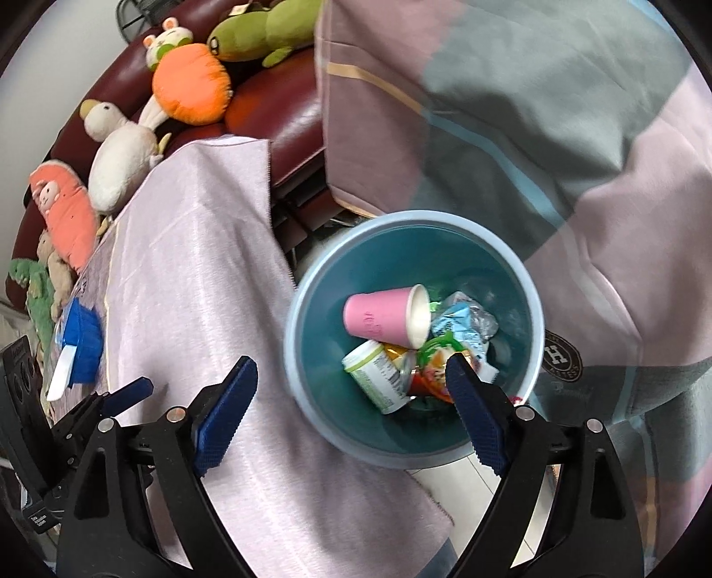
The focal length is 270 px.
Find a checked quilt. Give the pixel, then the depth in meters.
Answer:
[556,134], 0.111 meters

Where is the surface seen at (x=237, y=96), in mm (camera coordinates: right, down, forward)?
(-330, -548, 597)

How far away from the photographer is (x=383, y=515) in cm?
17.9

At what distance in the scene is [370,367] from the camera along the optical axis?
306 mm

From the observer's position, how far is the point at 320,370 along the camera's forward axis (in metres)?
0.280

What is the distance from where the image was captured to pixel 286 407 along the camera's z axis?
212 mm

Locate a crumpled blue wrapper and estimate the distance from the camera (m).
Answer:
[463, 318], 0.273 m

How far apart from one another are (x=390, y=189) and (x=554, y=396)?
34.5 cm

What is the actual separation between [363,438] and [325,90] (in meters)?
0.370

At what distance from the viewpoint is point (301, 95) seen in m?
0.457

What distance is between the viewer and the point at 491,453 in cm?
6.3

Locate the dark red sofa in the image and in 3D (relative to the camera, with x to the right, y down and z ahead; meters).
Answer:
[276,102], at (-0.165, -0.401, 0.485)

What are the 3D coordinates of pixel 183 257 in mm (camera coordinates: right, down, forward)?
(-188, -33, 264)

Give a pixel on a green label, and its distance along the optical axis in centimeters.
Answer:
[374,376], 30.4 centimeters

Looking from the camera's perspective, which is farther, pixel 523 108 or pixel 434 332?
pixel 434 332

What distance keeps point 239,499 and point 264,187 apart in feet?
1.517

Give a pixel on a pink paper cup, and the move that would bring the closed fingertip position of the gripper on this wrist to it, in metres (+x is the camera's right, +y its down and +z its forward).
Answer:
[383,316], offset (0.032, -0.005, 0.158)

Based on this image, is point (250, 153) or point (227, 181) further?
point (250, 153)

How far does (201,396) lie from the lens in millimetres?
80

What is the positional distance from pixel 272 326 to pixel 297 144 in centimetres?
36.1

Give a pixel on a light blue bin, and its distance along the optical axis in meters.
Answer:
(400, 255), 0.296 meters

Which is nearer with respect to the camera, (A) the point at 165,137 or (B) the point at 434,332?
(B) the point at 434,332

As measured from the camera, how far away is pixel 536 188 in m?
0.161
